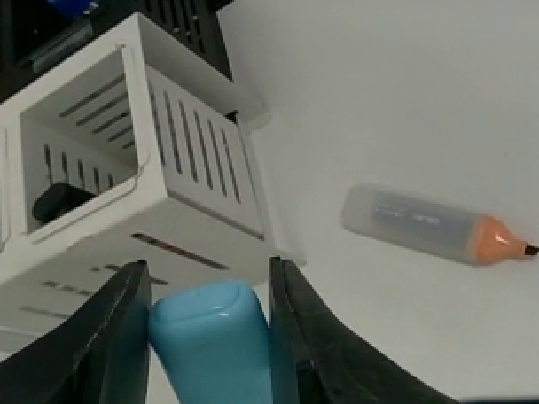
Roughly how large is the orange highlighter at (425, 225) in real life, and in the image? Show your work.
Physical size ≈ 10.3 cm
Endpoints: (344, 204), (536, 254)
Size in pixels = √((536 - 344)² + (254 - 204)²) = 198 px
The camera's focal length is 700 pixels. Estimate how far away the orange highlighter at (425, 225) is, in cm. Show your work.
Distance from the camera = focal length · physical size / size in pixels = 700 · 10.3 / 198 = 36.4 cm
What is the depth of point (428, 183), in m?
0.372
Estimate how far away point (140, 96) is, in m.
0.326
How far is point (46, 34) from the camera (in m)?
0.423
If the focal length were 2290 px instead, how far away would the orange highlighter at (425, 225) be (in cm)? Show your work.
Distance from the camera = focal length · physical size / size in pixels = 2290 · 10.3 / 198 = 119.1 cm
